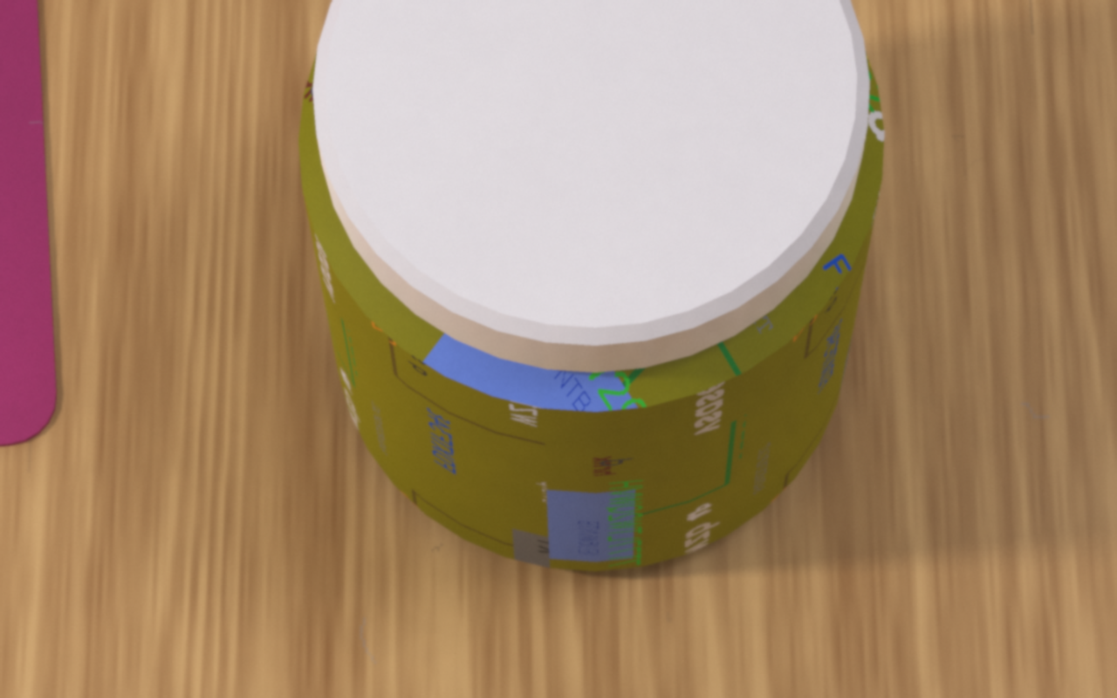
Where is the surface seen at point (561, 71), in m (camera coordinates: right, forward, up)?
(0.000, 0.512, 0.041)

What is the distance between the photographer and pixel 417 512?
1.964 ft

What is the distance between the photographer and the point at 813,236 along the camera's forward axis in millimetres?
504

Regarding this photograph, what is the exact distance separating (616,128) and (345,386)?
9.7cm

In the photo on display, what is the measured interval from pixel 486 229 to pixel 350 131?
2.5 centimetres

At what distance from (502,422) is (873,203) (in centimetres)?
6.5

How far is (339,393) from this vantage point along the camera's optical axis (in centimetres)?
60.7

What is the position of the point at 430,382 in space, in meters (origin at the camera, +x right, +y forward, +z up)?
(-0.019, 0.524, -0.005)

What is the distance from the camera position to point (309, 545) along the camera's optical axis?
1.958 ft

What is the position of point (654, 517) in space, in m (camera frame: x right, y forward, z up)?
(0.016, 0.565, -0.027)

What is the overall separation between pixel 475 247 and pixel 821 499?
0.119 m

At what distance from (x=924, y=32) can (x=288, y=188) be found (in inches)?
4.67

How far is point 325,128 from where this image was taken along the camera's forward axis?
51.0 centimetres

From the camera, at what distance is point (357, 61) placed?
513 millimetres

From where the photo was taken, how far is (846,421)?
1.981 feet

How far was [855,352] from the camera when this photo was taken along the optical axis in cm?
60.8

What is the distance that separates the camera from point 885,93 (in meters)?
0.626
